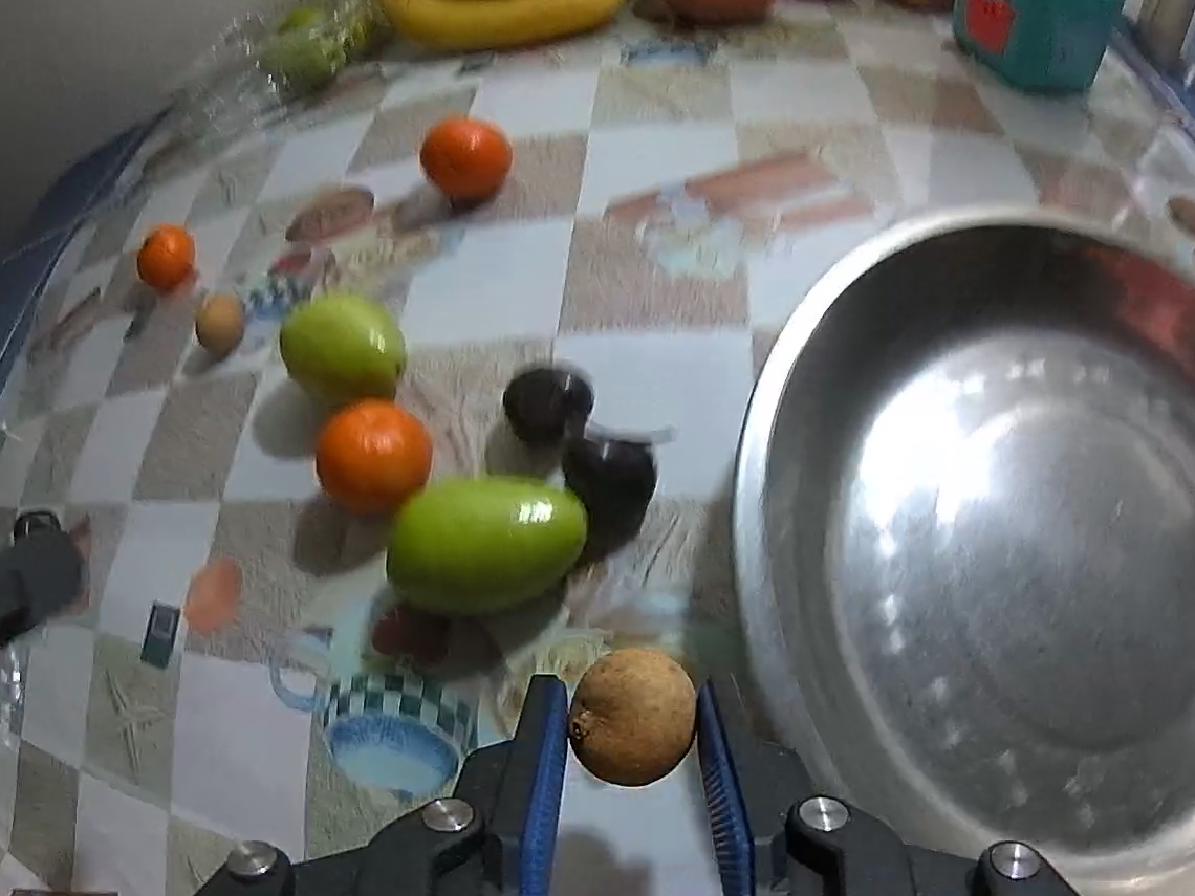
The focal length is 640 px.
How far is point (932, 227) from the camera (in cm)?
17.1
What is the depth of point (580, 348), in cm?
21.3
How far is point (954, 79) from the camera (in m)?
0.24
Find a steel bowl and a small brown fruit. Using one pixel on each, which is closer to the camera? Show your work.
Steel bowl: pixel (1056, 553), depth ≈ 16.3 cm
Small brown fruit: pixel (636, 700), depth ≈ 11.7 cm
Comparison: 11.7 < 16.3
Answer: small brown fruit
